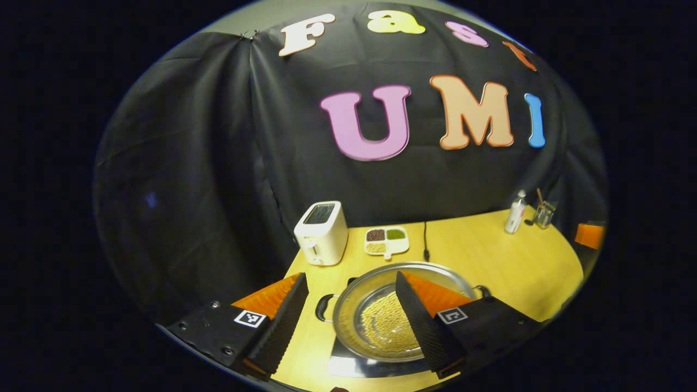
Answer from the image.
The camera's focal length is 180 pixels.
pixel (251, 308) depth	72 mm
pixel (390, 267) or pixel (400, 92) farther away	pixel (400, 92)
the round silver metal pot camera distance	287 mm
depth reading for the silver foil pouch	not in view
